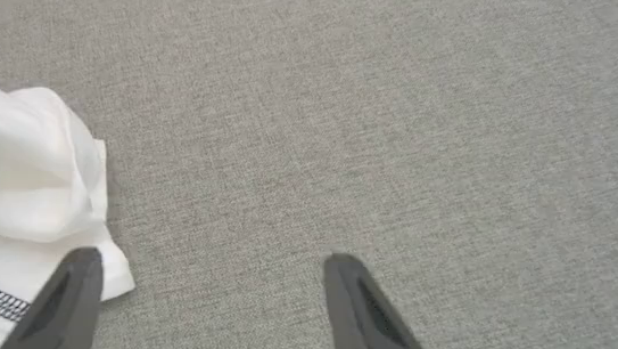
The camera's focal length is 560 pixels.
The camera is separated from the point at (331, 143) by 22 centimeters.
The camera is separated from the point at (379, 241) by 19 centimeters.
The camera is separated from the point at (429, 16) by 27 centimeters.
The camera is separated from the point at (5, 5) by 29 centimeters.
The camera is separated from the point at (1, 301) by 16 centimeters.
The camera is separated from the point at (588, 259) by 20 centimeters.
